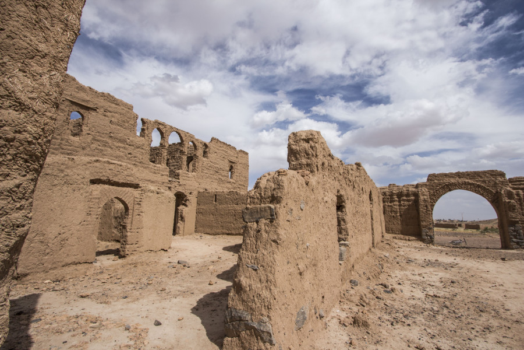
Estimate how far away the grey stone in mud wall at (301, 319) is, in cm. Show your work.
Edges: (304, 305), (298, 329)
Physical size ≈ 31.2 cm
Size in pixels = √((304 − 298)² + (329 − 305)²) = 25 px
Focal length ≈ 260 px
Distance = focal length × physical size / size in pixels = 260 × 31.2 / 25 = 324.5 cm
